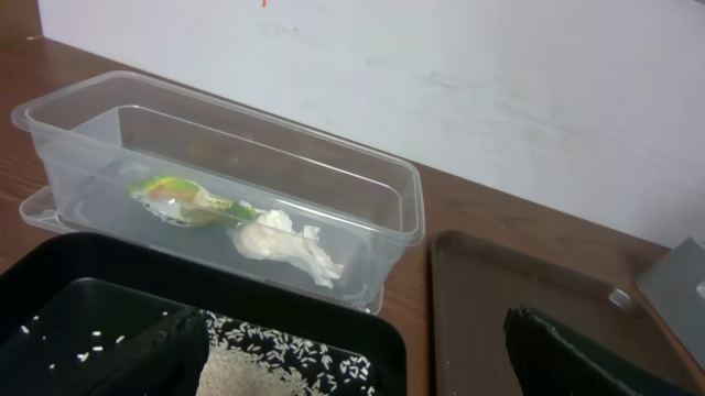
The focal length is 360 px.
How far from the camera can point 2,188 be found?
12.52 inches

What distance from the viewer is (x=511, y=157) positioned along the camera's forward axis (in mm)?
619

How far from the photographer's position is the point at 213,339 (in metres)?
0.265

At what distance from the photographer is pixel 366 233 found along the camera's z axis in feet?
0.911

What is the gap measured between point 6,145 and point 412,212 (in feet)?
1.353

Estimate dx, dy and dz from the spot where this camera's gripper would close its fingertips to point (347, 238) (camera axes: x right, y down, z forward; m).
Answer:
(-0.005, -0.002, 0.190)

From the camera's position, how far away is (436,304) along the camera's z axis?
34.9cm

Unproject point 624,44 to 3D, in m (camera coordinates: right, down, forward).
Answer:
(0.393, -0.225, 0.518)

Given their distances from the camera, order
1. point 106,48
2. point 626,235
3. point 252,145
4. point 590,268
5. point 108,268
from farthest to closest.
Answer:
point 626,235, point 106,48, point 590,268, point 252,145, point 108,268

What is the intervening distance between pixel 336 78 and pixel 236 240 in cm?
36.3

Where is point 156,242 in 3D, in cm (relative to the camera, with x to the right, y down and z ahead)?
(-17.3, 3.9, 30.9)

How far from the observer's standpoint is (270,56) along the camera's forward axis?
56.5 cm

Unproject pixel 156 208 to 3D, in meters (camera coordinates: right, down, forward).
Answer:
(-0.161, 0.008, 0.289)

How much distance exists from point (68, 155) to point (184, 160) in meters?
0.144

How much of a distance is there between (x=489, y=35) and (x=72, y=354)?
592 mm

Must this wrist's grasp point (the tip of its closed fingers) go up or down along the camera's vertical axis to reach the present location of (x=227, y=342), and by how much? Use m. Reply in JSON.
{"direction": "down", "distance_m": 0.075}

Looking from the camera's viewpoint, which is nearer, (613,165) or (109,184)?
(109,184)

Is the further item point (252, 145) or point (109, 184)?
point (252, 145)

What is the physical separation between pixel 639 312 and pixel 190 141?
0.586 m

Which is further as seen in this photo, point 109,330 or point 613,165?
point 613,165

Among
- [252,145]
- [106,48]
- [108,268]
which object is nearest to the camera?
[108,268]

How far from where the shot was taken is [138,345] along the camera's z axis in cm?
7.3

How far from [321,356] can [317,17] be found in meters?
0.470

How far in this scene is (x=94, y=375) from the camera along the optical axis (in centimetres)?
6.2

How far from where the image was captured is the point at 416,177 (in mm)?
357

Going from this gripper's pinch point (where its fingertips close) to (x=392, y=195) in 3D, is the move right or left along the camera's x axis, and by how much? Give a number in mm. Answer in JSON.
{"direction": "right", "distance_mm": 41}

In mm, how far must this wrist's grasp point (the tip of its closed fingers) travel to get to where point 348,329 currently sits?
203
